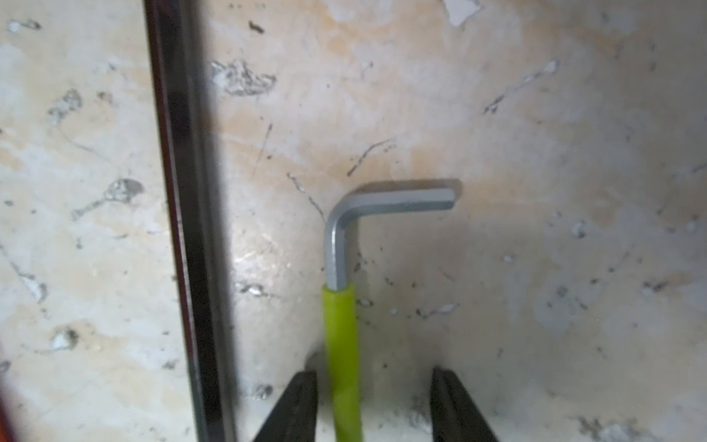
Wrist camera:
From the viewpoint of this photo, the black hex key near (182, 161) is 8.0cm away.
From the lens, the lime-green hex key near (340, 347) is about 8.9cm away.
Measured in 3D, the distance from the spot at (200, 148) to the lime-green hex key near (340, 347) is 5.7cm.
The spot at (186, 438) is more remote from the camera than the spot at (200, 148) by 2.1cm.
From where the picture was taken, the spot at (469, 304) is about 9.0cm away.
